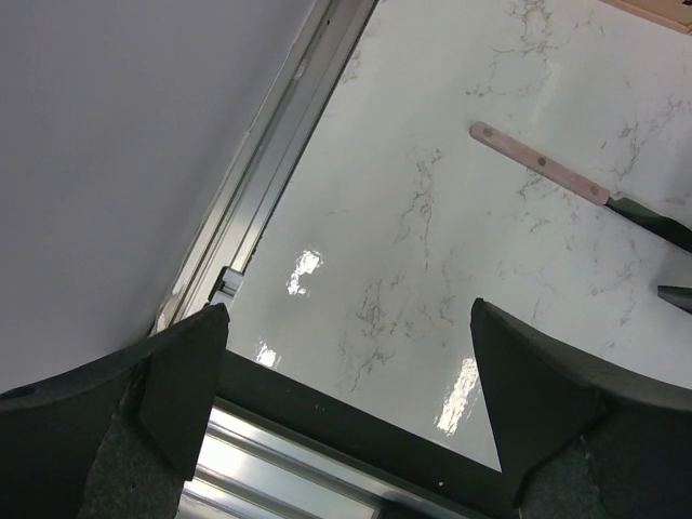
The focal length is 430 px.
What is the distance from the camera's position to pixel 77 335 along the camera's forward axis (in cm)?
22.3

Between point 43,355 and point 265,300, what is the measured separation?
13.3 centimetres

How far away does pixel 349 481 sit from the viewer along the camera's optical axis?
11.74 inches

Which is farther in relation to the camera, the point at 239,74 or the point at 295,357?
the point at 295,357

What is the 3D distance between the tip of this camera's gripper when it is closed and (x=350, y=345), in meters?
0.16

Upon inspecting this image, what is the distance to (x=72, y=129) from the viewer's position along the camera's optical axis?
15.2cm

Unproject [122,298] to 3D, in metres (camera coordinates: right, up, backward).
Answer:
(-0.140, -0.023, -0.257)

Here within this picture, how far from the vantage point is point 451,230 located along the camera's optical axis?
313 millimetres

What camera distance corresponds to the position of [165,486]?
10.0 centimetres

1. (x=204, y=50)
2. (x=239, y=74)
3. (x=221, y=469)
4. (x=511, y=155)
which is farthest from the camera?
(x=511, y=155)

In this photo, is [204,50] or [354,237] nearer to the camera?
[204,50]

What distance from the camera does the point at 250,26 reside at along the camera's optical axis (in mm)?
250

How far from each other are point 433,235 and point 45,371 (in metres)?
0.25

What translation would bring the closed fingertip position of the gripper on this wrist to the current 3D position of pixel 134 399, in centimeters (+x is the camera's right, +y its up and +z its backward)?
(-4.3, -1.0, 6.3)

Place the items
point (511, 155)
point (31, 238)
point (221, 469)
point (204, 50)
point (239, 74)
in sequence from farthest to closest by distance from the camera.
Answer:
point (511, 155)
point (221, 469)
point (239, 74)
point (204, 50)
point (31, 238)

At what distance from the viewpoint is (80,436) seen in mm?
69

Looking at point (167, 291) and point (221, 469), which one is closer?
point (221, 469)

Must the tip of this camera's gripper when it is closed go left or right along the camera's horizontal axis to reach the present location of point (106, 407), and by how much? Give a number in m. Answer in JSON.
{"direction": "left", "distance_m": 0.043}

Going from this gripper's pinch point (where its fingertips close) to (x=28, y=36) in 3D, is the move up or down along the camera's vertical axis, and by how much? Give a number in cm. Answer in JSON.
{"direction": "up", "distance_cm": 8.3}

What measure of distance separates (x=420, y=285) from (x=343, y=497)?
159 mm

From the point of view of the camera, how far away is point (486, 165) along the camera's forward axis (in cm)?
31.8

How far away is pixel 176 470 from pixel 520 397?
0.289ft

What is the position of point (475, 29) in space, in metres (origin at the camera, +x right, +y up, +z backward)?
(0.095, 0.178, -0.323)

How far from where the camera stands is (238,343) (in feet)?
0.98

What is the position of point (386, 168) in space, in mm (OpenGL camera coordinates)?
(25, 68, -312)

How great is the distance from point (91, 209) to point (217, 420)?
173 millimetres

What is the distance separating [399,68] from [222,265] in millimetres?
199
